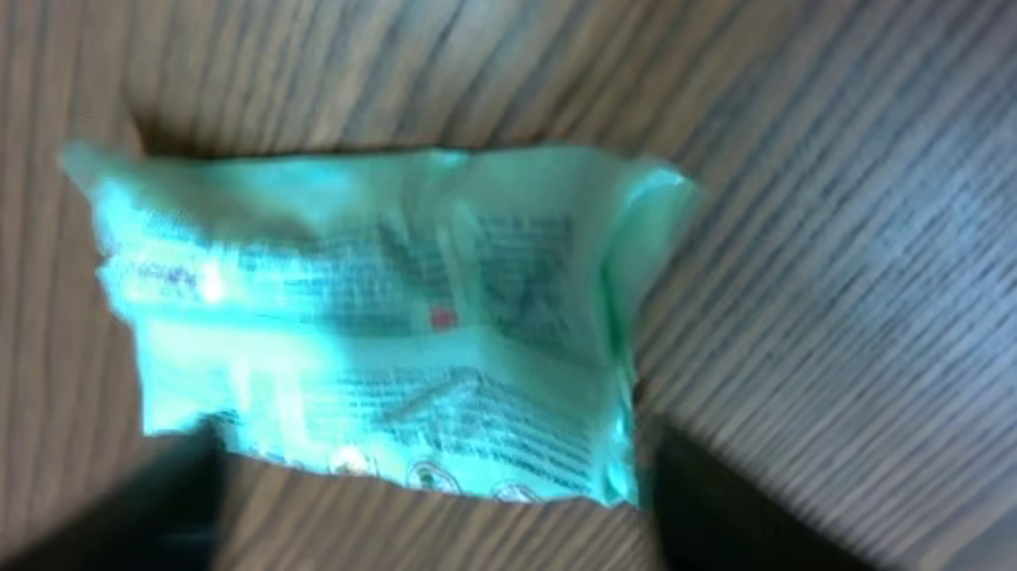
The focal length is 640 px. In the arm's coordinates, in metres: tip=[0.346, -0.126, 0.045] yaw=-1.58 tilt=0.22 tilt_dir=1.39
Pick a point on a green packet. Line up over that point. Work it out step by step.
Green packet: pixel (373, 302)
Where the gripper would land: (481, 299)
Offset right in the picture: about -0.024 m
Offset up in the picture: about -0.003 m
Picture right, in the arm's axes = (cos(yaw), sin(yaw)) = (cos(-1.58), sin(-1.58)) = (-0.009, -1.000)
Picture up, in the arm's axes = (-sin(yaw), cos(yaw)) = (1.000, -0.009)
Move = offset right * picture right + offset up * picture up = -0.024 * (-0.009, -1.000) + (-0.003) * (1.000, -0.009) = (-0.003, 0.024) m
New position = tip + move = (0.346, -0.126) + (-0.003, 0.024) = (0.343, -0.102) m
Length of the move = sqrt((-0.003)^2 + 0.024^2) = 0.024 m
Already lined up (within 0.02 m)? 0.024 >= 0.02, so no
